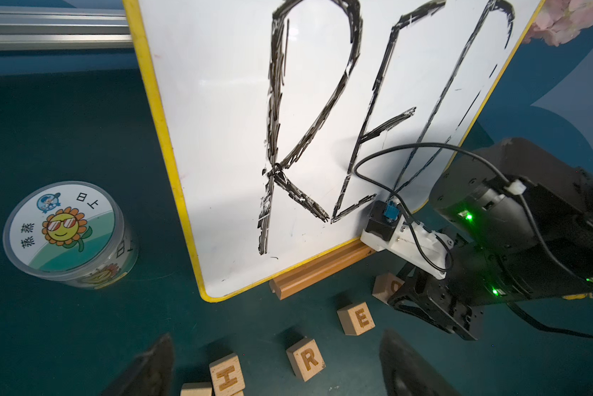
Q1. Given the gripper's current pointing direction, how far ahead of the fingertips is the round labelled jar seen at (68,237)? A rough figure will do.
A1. Approximately 0.11 m

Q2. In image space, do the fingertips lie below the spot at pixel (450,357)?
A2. No

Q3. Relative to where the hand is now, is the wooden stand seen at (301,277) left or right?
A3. Right

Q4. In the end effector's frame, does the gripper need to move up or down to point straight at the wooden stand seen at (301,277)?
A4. Down

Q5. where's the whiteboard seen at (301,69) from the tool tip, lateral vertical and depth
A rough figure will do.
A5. Right: 0.02 m, up: 0.09 m and forward: 0.10 m

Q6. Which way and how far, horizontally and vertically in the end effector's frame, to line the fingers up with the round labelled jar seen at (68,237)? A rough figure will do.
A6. Left: 0.17 m and down: 0.03 m

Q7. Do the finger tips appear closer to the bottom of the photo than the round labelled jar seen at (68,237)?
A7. Yes

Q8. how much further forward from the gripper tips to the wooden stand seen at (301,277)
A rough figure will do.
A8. Approximately 0.14 m

